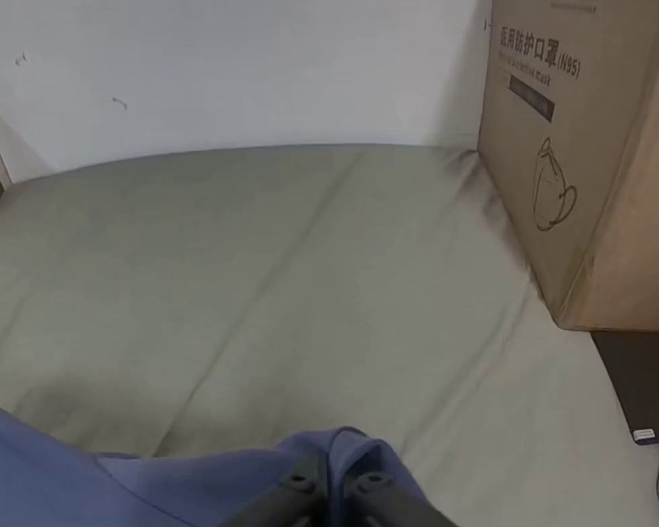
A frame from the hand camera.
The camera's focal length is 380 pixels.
Can you tell if pixel x=515, y=474 is more than 60cm away from the camera? No.
From pixel x=128, y=140, how far is pixel x=465, y=417? Answer in cm. 107.7cm.
Can you tell me which is farther away, pixel x=477, y=249 or pixel x=566, y=334? Pixel x=477, y=249.
closest to cam between pixel x=137, y=375 and pixel x=33, y=224? Pixel x=137, y=375.
Range to pixel x=128, y=140? Answer in cm. 96.7cm.
What's the distance from my viewpoint to pixel x=465, y=417? Answer in cm. 33.6cm.
